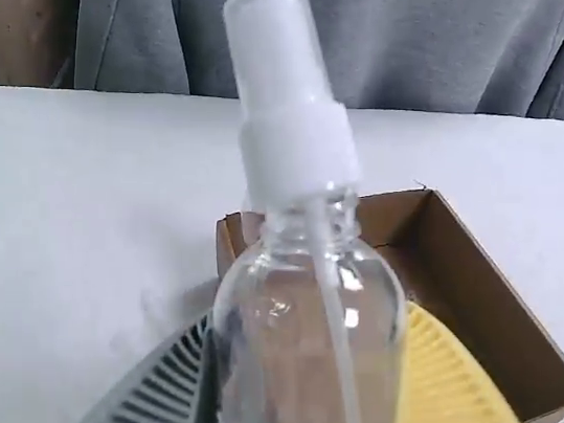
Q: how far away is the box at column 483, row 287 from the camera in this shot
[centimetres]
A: 28.1 cm
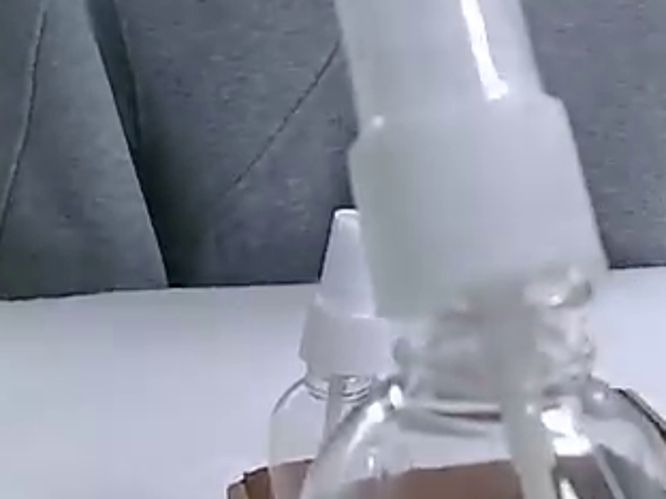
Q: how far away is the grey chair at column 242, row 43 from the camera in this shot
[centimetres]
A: 49.4 cm
